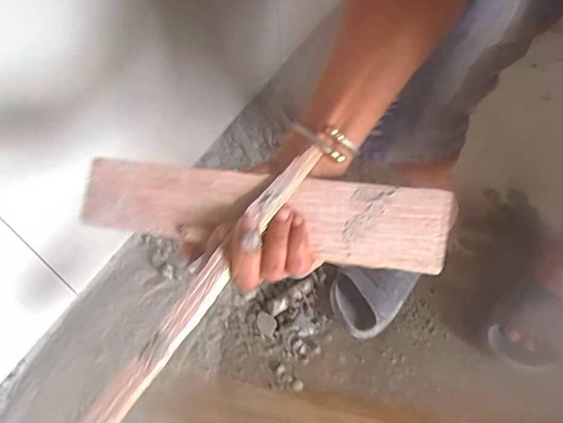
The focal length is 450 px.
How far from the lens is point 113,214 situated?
1.059 ft

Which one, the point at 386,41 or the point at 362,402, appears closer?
the point at 386,41

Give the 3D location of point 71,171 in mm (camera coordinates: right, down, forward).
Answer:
(-275, -52, 589)

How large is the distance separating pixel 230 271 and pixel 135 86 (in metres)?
0.401

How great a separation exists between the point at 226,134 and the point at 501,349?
600 millimetres

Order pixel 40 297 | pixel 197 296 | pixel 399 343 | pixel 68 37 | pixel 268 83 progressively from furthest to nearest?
1. pixel 268 83
2. pixel 399 343
3. pixel 40 297
4. pixel 68 37
5. pixel 197 296

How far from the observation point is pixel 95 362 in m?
0.675

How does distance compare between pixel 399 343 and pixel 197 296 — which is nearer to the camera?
pixel 197 296

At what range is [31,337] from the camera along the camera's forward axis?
0.637 m

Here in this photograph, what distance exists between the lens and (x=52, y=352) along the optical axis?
682 mm

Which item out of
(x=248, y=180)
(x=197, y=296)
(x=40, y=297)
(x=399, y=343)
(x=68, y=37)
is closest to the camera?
(x=197, y=296)

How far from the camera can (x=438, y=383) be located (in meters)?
0.646

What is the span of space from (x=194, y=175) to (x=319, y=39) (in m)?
0.795

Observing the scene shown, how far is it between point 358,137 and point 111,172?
0.188 m

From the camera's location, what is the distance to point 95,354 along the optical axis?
0.683 metres

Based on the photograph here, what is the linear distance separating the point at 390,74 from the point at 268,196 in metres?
0.131

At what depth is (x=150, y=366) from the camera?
290 millimetres

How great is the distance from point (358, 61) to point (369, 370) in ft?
1.591

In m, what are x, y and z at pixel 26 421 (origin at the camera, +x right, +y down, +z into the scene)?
(-0.362, 0.298, 0.641)

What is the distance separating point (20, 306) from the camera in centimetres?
59.6

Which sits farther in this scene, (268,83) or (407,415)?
(268,83)

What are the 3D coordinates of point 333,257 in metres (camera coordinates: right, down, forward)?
(0.039, 0.034, 0.341)

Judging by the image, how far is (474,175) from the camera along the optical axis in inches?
31.98
